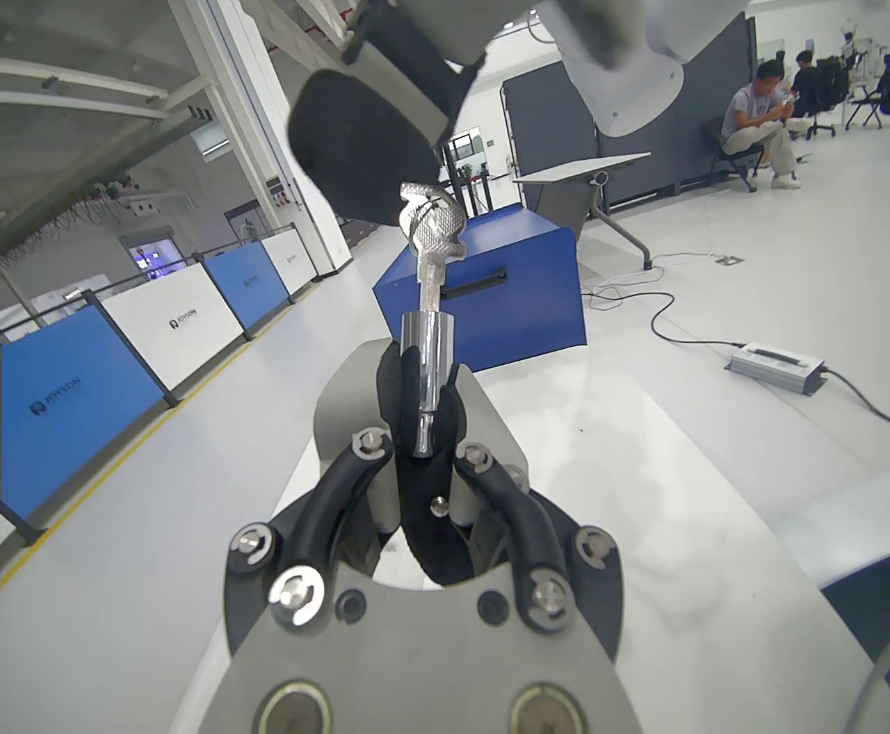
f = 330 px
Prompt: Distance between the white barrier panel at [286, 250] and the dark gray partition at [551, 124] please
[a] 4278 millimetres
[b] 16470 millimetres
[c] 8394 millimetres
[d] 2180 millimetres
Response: a

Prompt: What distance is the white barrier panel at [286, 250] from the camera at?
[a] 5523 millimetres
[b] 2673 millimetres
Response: a

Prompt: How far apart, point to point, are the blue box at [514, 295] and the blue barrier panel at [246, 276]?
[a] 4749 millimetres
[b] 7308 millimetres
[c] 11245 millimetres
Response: a

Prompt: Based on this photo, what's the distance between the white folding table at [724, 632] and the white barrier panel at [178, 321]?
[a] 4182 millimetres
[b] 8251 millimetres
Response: a

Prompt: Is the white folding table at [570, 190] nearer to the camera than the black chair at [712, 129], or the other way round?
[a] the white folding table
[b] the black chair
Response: a

